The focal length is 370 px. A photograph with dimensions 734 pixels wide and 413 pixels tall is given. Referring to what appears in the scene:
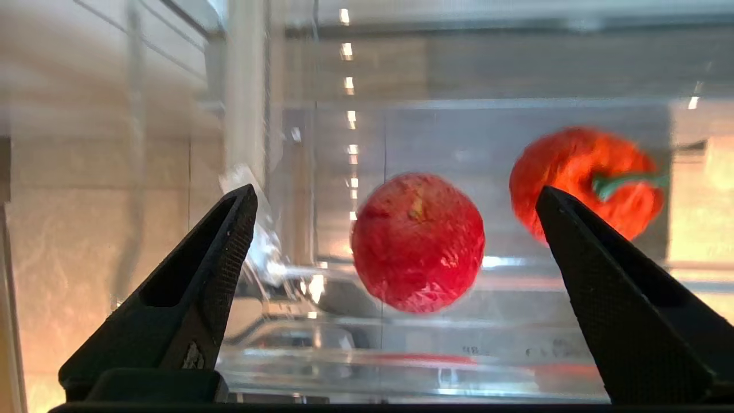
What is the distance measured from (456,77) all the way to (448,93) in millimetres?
16

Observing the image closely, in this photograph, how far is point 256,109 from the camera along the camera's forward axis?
0.743ft

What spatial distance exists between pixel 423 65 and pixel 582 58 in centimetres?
13.2

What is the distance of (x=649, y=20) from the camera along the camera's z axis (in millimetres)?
311

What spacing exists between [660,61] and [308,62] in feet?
0.96

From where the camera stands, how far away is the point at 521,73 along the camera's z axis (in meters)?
0.32

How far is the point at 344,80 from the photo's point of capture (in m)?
0.33

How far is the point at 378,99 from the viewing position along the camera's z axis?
327mm

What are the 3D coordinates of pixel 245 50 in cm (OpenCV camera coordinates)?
(-7.4, -9.1, 22.6)

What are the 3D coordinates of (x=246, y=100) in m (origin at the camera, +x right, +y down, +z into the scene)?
(-0.074, -0.061, 0.226)

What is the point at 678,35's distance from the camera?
0.31 m

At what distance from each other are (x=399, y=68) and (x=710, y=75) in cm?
25.3

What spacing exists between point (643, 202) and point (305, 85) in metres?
0.26

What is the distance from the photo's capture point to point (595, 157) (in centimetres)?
19.4

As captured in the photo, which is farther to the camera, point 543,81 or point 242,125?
point 543,81

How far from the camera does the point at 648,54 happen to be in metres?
0.31

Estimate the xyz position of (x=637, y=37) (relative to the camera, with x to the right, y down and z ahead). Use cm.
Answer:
(22.2, -13.6, 31.2)

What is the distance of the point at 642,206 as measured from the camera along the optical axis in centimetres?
19.2

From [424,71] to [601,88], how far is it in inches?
5.85
